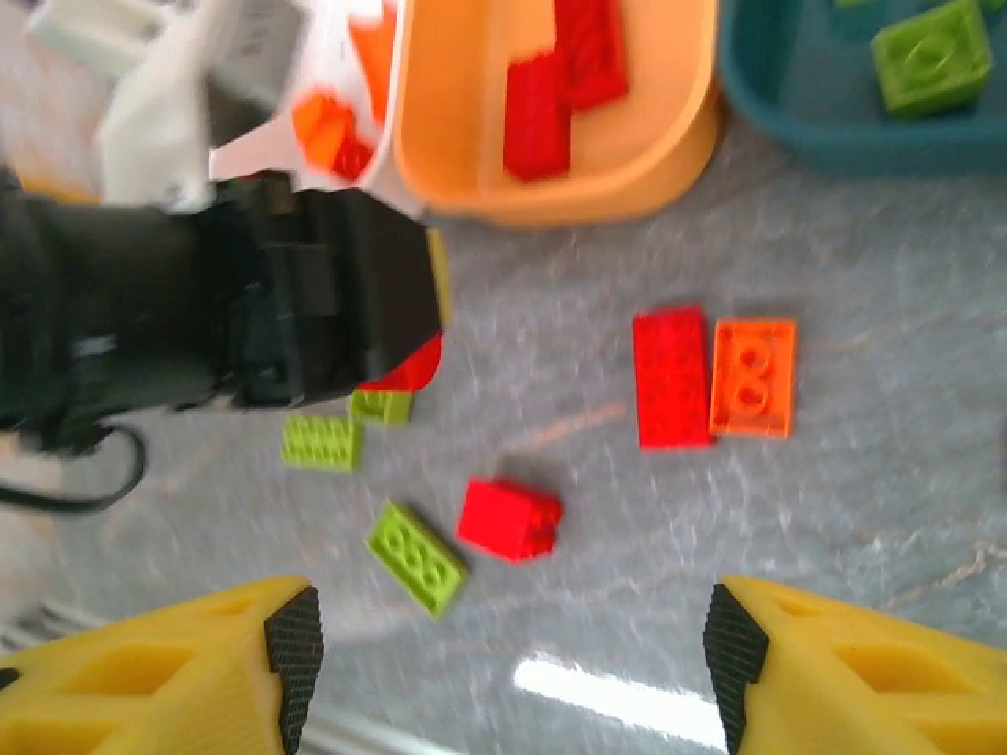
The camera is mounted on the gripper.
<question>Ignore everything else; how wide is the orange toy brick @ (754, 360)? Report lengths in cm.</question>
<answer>3.2</answer>
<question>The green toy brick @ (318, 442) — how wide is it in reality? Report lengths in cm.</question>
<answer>3.2</answer>
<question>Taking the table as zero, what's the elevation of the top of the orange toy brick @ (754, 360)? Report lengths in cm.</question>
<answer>2.3</answer>
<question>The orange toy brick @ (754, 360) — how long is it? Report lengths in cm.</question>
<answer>4.9</answer>
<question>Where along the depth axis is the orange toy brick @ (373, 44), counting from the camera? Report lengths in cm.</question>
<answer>38.5</answer>
